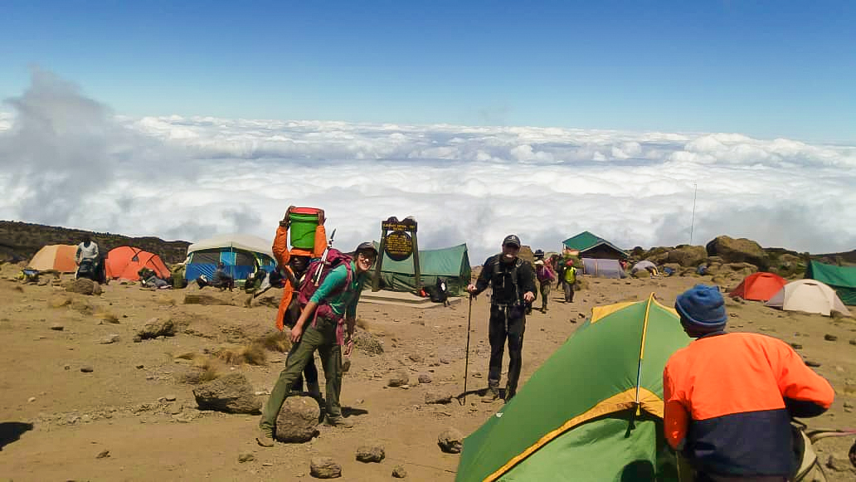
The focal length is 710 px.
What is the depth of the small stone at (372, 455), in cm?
637.1
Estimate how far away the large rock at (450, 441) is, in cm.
684.0
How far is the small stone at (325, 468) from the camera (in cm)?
589.8
